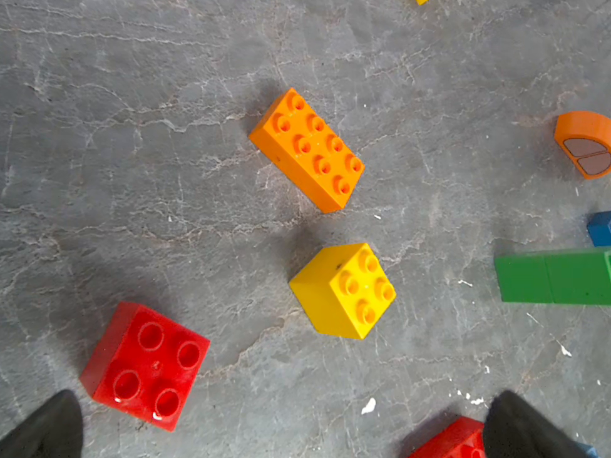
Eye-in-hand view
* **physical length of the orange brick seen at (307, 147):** 64 millimeters
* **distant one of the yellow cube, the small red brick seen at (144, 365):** The yellow cube
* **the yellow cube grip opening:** 46 millimeters
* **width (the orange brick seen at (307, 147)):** 36 millimeters
